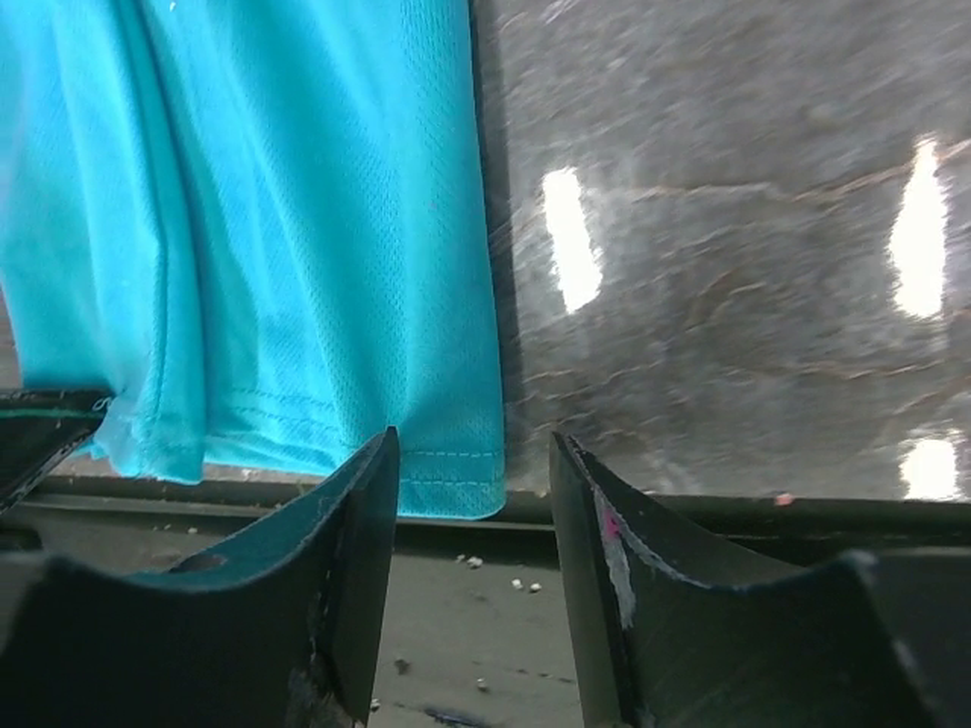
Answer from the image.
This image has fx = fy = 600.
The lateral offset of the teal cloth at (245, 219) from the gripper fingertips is 0.067 meters left.
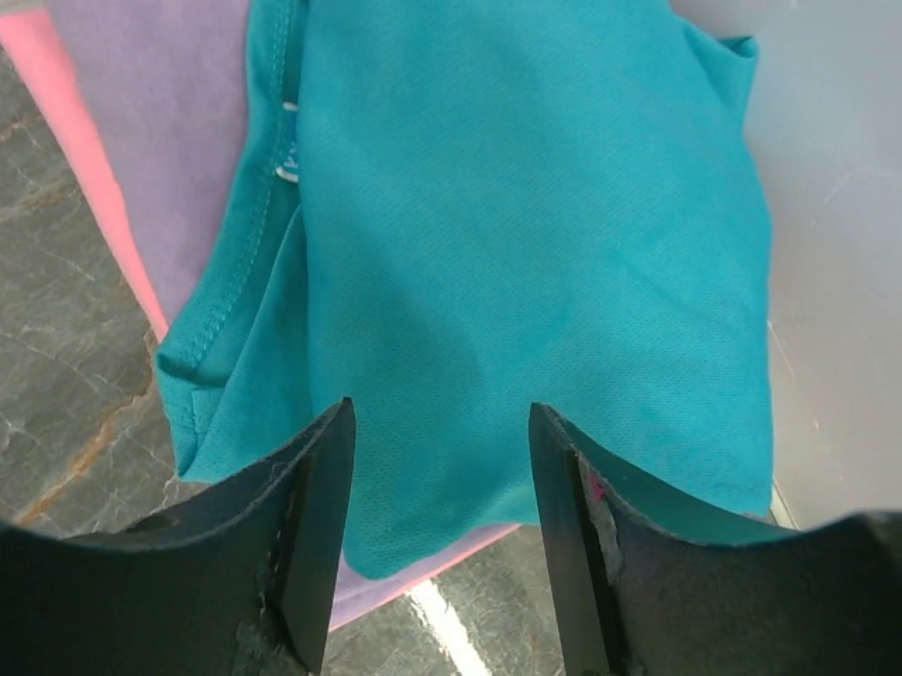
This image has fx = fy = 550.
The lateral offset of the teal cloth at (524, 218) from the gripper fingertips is 0.027 meters right.
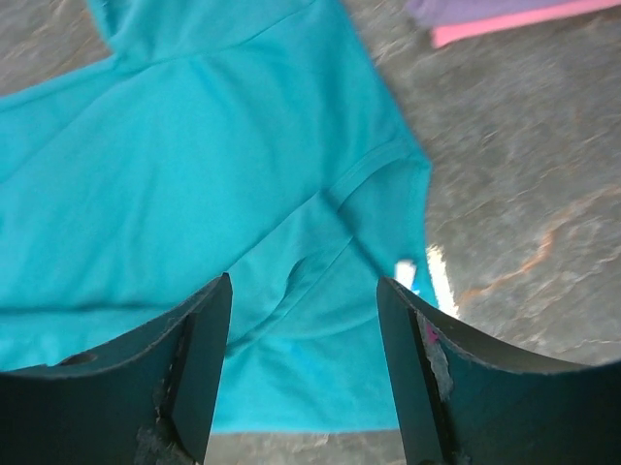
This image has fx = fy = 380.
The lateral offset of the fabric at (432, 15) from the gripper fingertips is 0.081 meters right.
